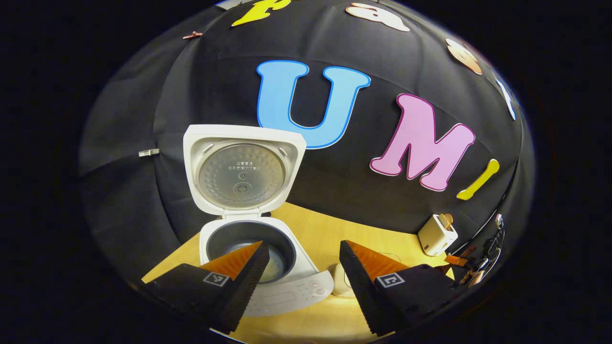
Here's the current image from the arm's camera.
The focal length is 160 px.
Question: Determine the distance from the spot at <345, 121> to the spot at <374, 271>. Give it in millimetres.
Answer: Roughly 426 millimetres

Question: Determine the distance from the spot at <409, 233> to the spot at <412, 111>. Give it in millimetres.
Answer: Roughly 700 millimetres

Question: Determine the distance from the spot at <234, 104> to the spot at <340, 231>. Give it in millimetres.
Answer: Roughly 720 millimetres

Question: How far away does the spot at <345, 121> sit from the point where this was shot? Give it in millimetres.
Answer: Roughly 411 millimetres

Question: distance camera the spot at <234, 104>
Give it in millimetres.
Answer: Roughly 447 millimetres

